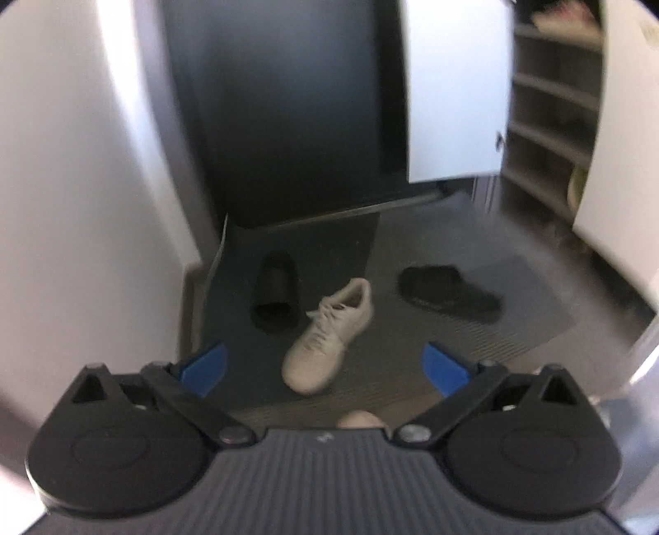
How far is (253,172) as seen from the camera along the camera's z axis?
3.115ft

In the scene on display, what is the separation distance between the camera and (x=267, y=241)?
1.033m

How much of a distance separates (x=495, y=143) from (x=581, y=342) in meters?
0.662

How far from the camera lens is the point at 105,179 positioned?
47.8 cm

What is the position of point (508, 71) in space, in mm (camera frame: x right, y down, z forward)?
(552, -629, 672)

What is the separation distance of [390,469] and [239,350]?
0.707 meters

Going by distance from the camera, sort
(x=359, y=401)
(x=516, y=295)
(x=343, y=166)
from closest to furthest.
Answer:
(x=359, y=401) → (x=516, y=295) → (x=343, y=166)

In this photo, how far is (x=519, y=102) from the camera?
2.437ft

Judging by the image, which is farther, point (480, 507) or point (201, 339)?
point (201, 339)

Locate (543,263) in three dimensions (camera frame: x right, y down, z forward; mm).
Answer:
(670, -38, 792)

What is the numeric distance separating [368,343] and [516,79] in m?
0.906

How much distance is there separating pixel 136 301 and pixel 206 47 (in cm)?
73.8

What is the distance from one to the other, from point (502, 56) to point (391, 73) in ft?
1.222

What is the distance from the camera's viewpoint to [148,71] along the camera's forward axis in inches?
21.68

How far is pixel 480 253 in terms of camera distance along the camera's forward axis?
0.861 meters

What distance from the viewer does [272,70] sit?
764 millimetres

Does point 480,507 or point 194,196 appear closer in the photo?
point 480,507

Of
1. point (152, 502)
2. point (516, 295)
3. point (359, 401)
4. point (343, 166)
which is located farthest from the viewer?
point (343, 166)

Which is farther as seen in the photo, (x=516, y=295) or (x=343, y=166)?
(x=343, y=166)

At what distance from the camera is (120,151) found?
1.830 ft

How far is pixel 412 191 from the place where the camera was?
1.117 meters

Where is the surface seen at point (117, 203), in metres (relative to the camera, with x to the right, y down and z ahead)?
(-0.446, -0.152, 0.522)

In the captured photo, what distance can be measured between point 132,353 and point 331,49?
95.3 cm
